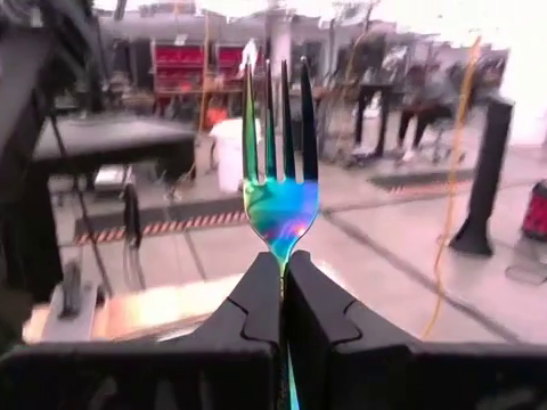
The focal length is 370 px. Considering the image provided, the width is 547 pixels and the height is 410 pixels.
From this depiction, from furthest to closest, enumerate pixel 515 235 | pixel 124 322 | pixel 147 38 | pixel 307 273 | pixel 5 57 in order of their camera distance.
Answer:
pixel 147 38, pixel 515 235, pixel 124 322, pixel 5 57, pixel 307 273

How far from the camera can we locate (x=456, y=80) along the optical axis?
14.175 ft

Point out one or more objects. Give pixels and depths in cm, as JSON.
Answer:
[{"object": "iridescent fork", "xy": [282, 208], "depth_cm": 11.5}]

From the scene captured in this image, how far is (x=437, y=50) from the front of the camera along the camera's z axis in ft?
14.006

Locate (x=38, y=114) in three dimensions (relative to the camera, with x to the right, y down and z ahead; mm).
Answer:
(-220, -85, 327)

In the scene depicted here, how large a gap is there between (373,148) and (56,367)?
15.472 ft

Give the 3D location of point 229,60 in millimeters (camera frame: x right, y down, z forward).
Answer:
(-511, -1654, 4211)

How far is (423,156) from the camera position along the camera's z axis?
4.571m

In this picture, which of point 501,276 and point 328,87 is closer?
point 501,276

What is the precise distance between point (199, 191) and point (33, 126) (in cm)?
313.4

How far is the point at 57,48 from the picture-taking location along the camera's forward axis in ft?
1.113

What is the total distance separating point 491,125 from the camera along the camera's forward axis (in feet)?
7.316

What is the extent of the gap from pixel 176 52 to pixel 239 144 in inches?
59.47

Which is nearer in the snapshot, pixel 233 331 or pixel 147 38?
pixel 233 331

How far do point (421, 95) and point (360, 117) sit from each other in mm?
701

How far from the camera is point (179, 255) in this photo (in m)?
2.307

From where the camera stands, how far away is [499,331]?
177.5 cm

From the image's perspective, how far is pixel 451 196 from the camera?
3228 millimetres
